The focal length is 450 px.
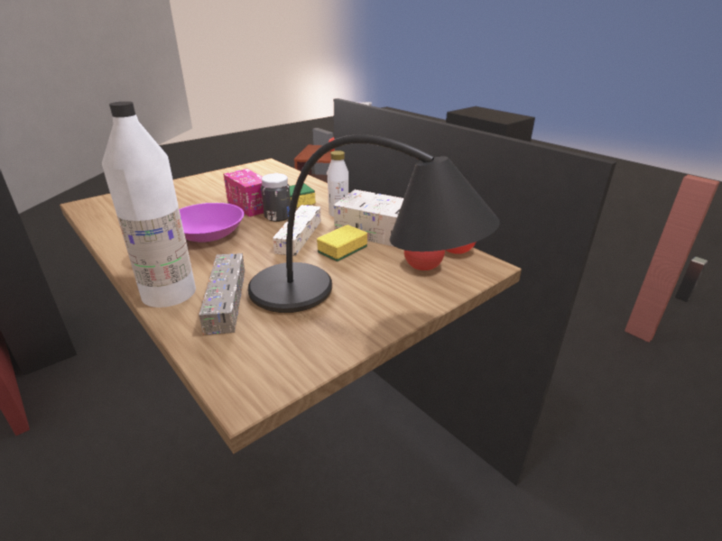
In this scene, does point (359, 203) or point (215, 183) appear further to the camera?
point (215, 183)

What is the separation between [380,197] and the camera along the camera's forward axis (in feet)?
3.213

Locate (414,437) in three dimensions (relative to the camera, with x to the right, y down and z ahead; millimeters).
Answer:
(194, 604, 1625)

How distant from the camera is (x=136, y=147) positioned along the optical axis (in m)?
0.625

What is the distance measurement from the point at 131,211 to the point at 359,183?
39.18 inches

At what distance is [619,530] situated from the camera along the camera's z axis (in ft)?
4.405

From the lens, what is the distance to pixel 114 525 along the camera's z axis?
53.05 inches

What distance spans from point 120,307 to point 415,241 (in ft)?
7.217

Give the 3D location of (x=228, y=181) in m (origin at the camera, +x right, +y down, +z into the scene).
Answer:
(-0.316, -0.212, 1.076)

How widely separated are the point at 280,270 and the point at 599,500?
4.295 ft

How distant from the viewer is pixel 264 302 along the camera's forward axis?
28.53 inches

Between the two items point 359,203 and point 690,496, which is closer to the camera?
point 359,203

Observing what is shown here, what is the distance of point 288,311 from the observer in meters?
0.720

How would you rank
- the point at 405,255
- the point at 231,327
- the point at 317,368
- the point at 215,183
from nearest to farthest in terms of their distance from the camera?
the point at 317,368
the point at 231,327
the point at 405,255
the point at 215,183

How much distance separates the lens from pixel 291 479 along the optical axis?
4.859 feet

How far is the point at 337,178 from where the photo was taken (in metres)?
1.007

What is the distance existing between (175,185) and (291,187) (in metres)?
0.352
